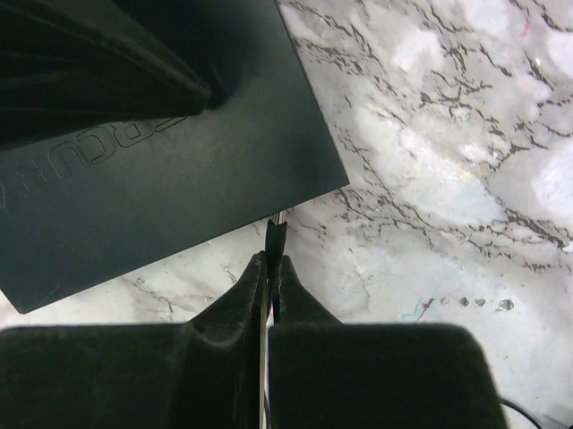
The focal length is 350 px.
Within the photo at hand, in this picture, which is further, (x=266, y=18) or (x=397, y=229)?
(x=397, y=229)

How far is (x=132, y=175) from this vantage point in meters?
0.128

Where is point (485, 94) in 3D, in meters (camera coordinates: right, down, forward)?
(0.075, -0.047, 0.132)

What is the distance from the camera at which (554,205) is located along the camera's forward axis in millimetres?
144

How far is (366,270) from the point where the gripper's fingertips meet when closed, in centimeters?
4.4

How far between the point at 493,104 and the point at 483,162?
23mm

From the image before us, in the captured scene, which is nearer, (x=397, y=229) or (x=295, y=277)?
(x=295, y=277)

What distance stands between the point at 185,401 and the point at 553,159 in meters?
0.160

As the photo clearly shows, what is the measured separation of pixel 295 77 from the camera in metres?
0.118

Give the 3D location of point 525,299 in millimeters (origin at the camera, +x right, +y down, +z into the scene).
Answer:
(109, 38, 161)

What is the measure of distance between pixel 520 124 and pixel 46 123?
15.9 cm

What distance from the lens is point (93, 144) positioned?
126mm

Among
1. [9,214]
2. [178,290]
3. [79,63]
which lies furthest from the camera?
[178,290]

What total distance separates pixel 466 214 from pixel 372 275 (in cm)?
4.9

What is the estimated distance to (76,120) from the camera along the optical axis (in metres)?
0.091

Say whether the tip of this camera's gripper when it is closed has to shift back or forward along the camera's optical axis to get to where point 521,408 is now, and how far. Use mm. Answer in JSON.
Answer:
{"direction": "forward", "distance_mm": 34}

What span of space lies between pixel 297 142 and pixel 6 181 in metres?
0.115

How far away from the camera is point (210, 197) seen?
0.422ft

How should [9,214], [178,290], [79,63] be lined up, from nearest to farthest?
[79,63], [9,214], [178,290]

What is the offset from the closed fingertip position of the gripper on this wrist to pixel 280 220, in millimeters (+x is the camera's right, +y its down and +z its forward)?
(2, -18, 4)

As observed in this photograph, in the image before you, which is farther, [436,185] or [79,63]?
[436,185]

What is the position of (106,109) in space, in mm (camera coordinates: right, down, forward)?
(-49, -29, 93)

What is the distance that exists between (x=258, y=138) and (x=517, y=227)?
0.382 feet

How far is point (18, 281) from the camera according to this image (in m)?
0.156

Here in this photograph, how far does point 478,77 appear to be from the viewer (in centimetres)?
13.0

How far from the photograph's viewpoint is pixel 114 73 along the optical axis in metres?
0.080

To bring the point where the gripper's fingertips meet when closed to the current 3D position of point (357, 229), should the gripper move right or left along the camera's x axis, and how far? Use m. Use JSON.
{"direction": "right", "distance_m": 0.036}
